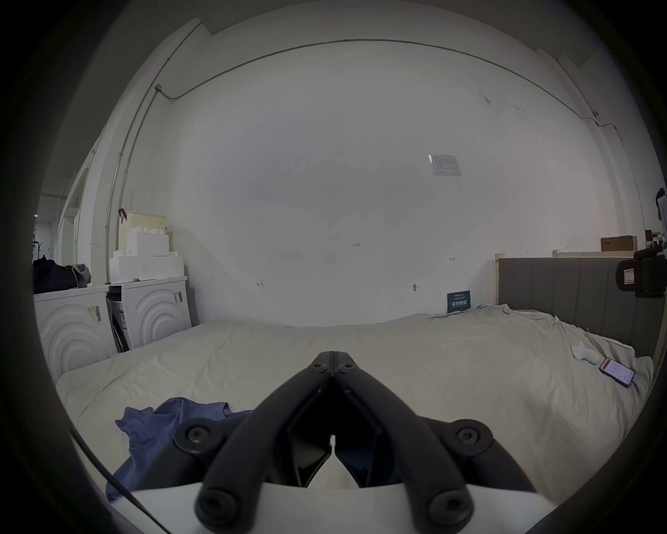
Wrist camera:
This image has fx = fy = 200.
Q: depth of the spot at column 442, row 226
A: 110.0 centimetres
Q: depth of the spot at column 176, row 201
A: 131.2 centimetres
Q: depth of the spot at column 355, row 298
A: 116.5 centimetres
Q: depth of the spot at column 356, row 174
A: 114.6 centimetres
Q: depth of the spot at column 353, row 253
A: 116.4 centimetres
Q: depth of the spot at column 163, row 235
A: 101.9 centimetres
